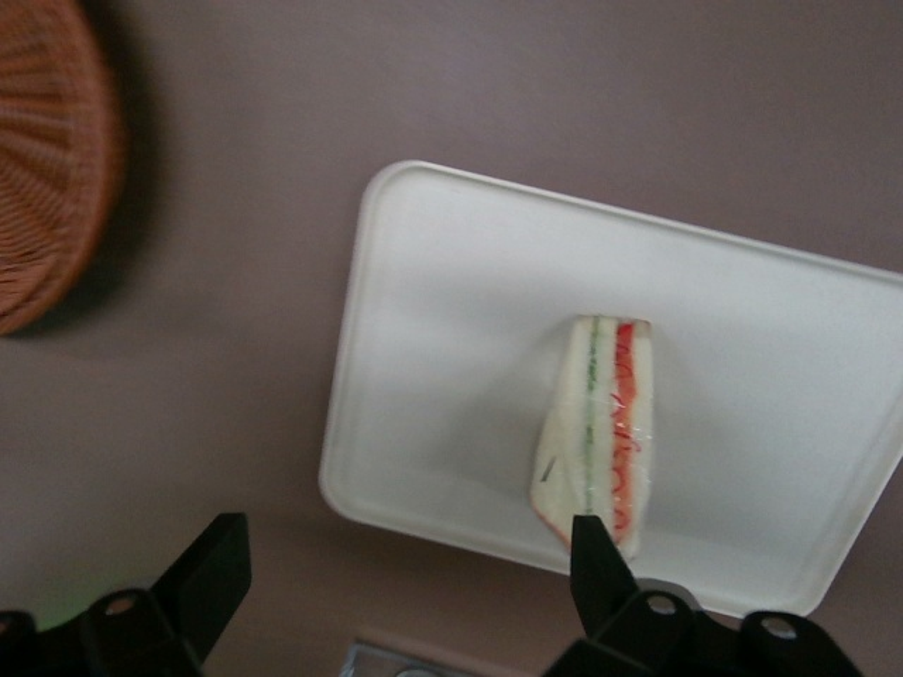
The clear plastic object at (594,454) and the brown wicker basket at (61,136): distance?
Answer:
15.3in
